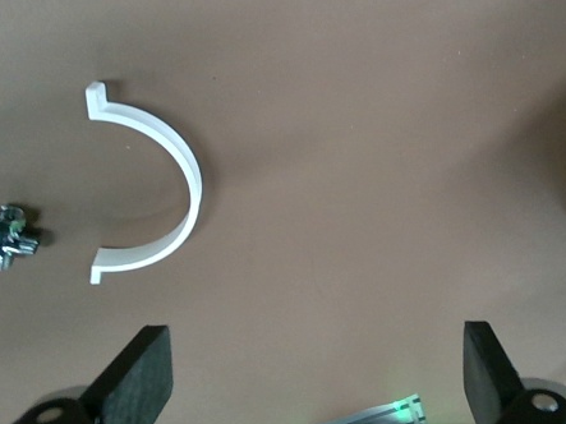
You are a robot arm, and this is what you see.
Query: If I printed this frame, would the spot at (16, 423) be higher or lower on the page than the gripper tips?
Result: lower
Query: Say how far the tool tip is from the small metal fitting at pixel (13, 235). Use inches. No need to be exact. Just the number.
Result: 16
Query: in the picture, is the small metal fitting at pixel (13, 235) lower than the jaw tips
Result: no
